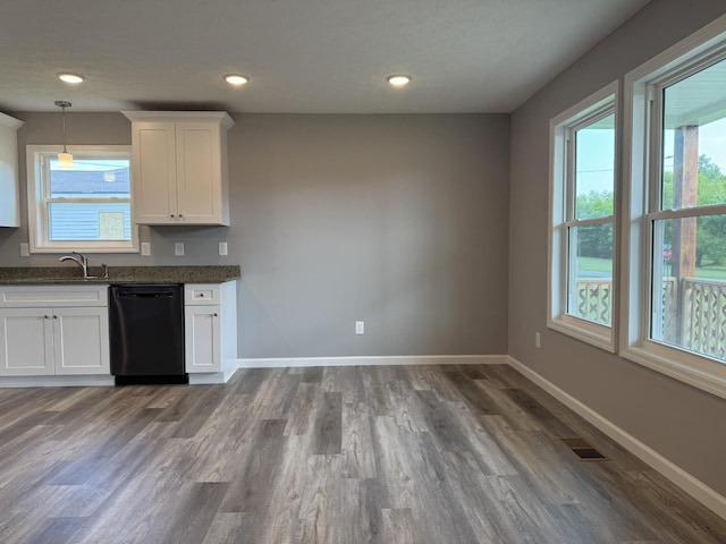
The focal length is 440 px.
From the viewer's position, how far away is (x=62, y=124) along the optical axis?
4.10m

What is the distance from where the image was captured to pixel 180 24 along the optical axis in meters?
2.48

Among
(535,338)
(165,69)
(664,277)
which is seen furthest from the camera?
(535,338)

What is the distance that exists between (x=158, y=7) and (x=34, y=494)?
2.46 m

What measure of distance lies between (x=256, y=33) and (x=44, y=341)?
297cm

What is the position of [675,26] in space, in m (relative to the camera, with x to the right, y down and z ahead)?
(1.48, -1.16, 2.10)

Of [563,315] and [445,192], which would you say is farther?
[445,192]

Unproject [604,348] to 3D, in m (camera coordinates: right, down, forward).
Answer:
(1.46, 0.46, 2.68)

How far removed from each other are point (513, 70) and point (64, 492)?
12.0 ft

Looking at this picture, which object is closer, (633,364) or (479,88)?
(633,364)

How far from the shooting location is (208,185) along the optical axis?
3875 mm

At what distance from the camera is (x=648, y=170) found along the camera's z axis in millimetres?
2408

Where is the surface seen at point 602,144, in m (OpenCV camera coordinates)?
(1.56, -0.83, 2.89)

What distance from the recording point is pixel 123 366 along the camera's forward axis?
12.0ft

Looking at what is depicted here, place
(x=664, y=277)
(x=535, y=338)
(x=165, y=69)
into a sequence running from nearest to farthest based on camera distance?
(x=664, y=277) → (x=165, y=69) → (x=535, y=338)

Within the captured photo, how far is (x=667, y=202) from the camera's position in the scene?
2332mm

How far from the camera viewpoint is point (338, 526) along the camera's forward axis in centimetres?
180

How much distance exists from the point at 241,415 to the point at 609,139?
3010 millimetres

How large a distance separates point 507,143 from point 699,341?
264cm

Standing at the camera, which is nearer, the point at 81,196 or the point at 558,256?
the point at 558,256

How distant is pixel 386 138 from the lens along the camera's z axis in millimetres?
4227

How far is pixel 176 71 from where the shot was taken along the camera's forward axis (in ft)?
10.3

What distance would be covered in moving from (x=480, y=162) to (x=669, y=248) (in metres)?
2.21
